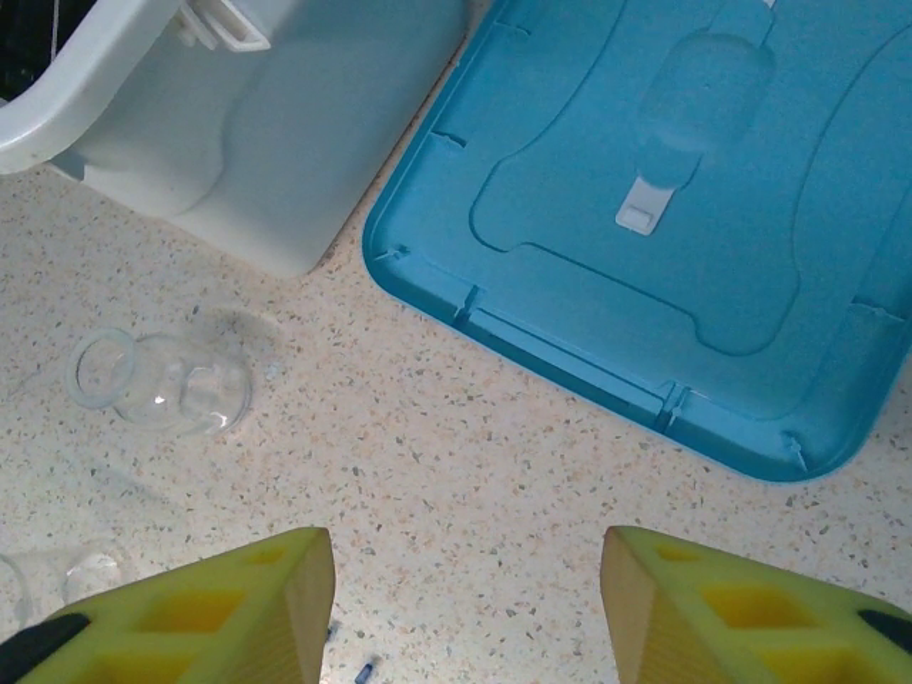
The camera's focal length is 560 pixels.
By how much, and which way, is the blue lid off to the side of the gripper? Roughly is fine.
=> right 4 inches
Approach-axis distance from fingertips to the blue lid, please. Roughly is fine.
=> about 8 inches
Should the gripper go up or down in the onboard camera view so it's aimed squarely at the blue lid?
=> up
